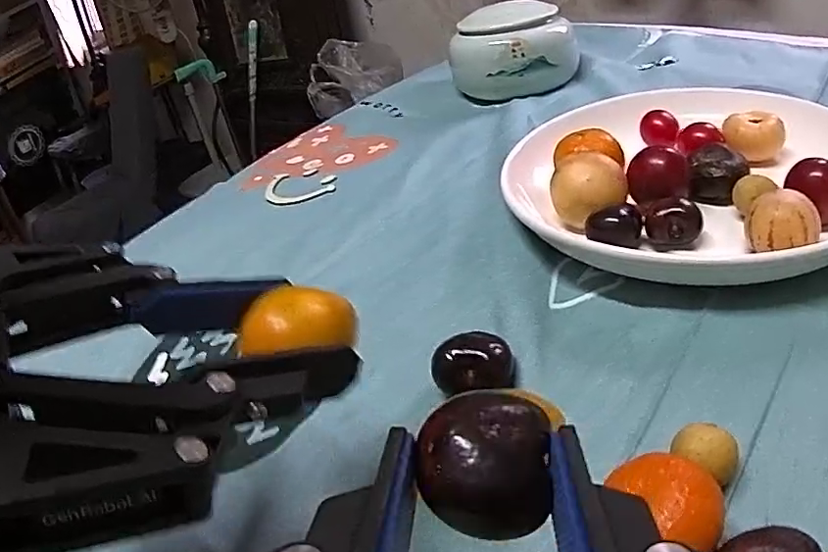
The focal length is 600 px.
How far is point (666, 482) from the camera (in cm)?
17.5
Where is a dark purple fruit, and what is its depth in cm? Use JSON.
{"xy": [485, 482], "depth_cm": 10.8}
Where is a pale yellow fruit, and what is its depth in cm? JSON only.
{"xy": [708, 447], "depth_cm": 19.5}
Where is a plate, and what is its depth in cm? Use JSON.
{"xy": [817, 132], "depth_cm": 37.4}
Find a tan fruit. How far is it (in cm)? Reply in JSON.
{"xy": [785, 222], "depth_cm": 26.9}
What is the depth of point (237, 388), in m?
0.143
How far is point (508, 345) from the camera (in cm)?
26.5
